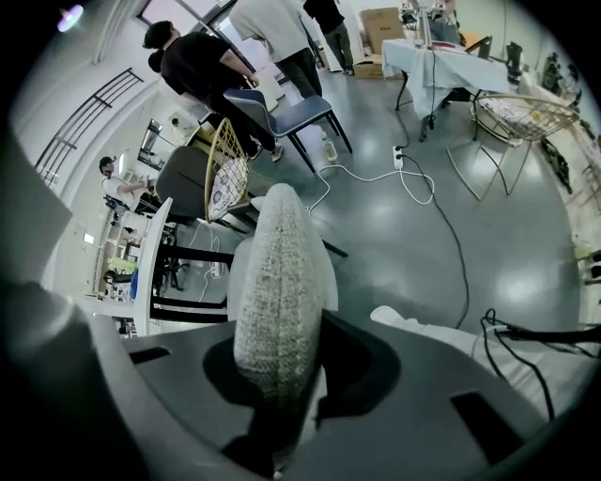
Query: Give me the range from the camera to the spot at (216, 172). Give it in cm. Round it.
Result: 81 cm.
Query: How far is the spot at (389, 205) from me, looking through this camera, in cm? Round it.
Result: 78 cm.
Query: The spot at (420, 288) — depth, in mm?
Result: 599 mm.
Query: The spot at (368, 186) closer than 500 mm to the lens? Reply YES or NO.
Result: NO.
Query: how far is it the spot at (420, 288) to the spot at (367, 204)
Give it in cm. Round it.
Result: 58 cm.
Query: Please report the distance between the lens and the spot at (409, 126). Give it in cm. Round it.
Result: 81 cm.
